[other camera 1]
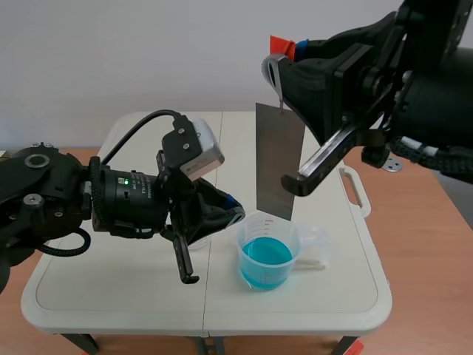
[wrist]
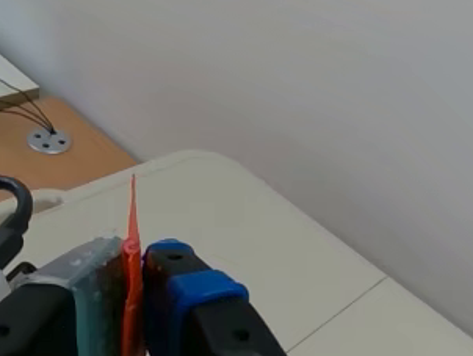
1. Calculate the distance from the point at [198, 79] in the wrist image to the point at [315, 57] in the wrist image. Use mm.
210 millimetres
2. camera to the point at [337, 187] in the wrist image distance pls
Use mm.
824 millimetres
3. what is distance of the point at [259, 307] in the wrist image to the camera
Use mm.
561 millimetres
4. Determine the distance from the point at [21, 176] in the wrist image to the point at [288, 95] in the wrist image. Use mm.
447 millimetres
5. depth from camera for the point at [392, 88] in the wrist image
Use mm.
731 millimetres
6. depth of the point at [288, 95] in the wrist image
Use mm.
830 millimetres
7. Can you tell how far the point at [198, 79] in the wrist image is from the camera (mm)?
929 millimetres
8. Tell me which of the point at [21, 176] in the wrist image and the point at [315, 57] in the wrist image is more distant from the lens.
the point at [21, 176] in the wrist image
